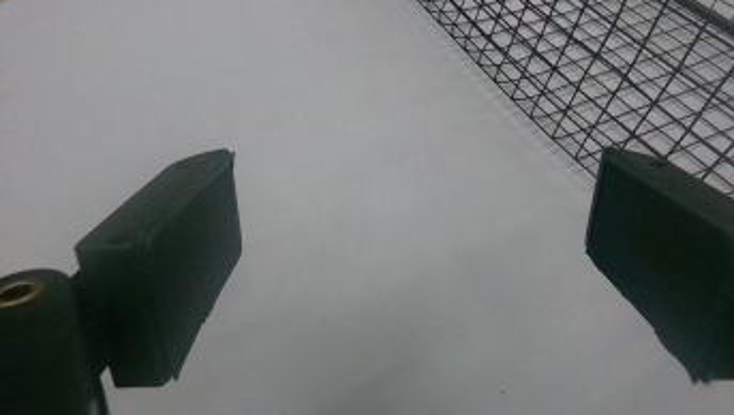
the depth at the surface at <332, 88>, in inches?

8.6 in.

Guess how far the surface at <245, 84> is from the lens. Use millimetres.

219 mm.

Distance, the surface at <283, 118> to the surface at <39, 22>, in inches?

6.2 in.

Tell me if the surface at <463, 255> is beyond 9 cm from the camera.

Yes.

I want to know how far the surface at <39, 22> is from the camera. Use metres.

0.250 m.

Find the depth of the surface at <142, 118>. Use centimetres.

20.3 cm.

